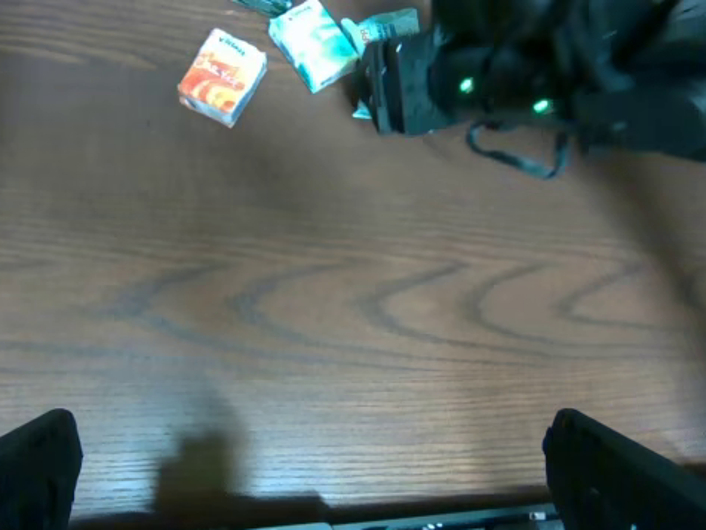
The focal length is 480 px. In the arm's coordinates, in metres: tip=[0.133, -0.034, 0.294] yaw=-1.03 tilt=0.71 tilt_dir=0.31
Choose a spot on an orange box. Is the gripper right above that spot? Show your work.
Orange box: pixel (230, 66)
Spot straight below the gripper: (231, 397)
Error right in the image ≈ -0.015 m
Error up in the image ≈ 0.281 m
Image right, in the arm's axes = (cos(yaw), sin(yaw)) = (cos(-1.03), sin(-1.03)) = (0.515, -0.857)
Image up, in the arm's axes = (-sin(yaw), cos(yaw)) = (0.857, 0.515)
Move = error right * image right + error up * image up = -0.015 * (0.515, -0.857) + 0.281 * (0.857, 0.515) = (0.233, 0.158) m
Goal = tip + move = (0.133, -0.034) + (0.233, 0.158) = (0.366, 0.124) m
Distance to move = sqrt(0.233^2 + 0.158^2) = 0.282 m
Lined up (within 0.02 m)? 0.282 >= 0.02, so no
